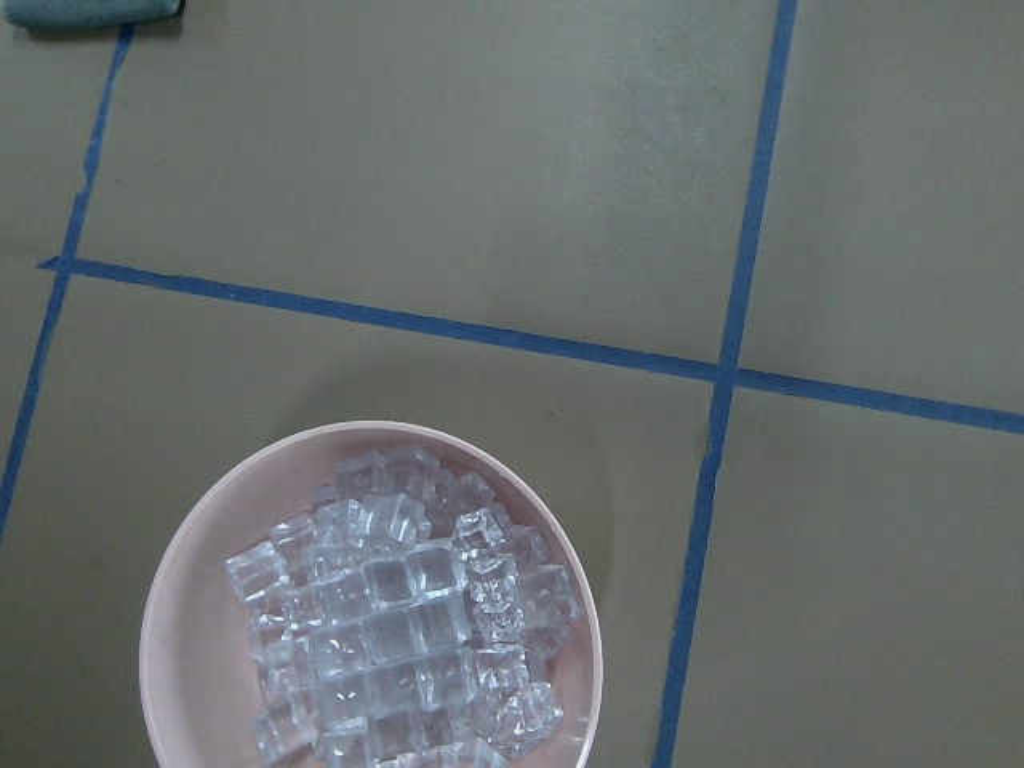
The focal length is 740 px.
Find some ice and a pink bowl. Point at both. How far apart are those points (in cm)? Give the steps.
Ice: pixel (258, 568), depth ≈ 36.8 cm
Pink bowl: pixel (197, 676), depth ≈ 35.0 cm
Gap across the image ≈ 5.2 cm
Depth gap = 36.8 − 35.0 = 1.8 cm
Total distance = √(gap across the image² + depth gap²) = √(5.2² + 1.8²) = 5.5 cm
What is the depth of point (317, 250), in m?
0.440
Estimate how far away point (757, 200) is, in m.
0.411
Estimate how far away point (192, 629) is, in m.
0.351
